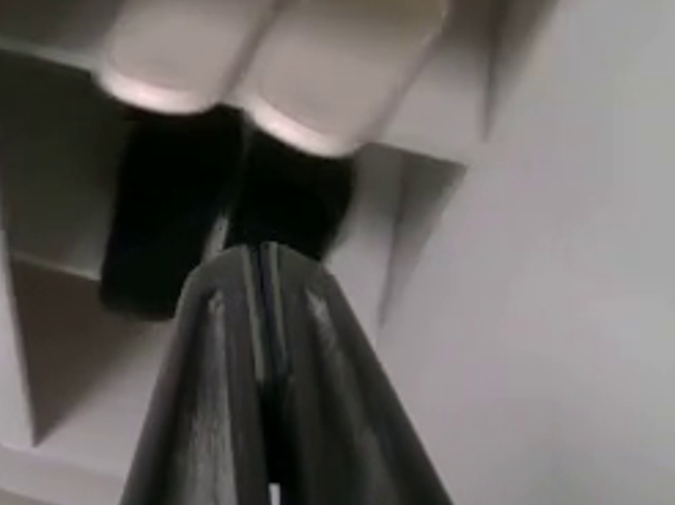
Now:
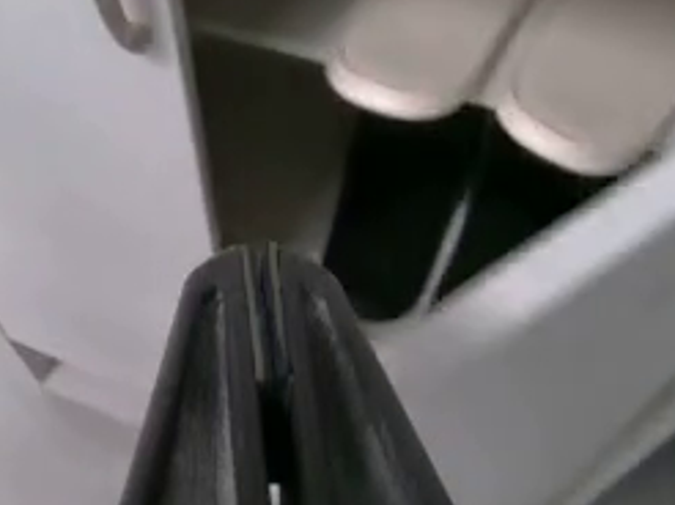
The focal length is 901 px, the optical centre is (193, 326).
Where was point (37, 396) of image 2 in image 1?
out of view
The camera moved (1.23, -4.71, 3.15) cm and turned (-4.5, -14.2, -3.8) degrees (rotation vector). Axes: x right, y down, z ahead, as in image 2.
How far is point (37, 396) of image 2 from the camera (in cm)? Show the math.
In image 1: out of view, so can't triangulate
Depth by eye ≈ 103.4 cm
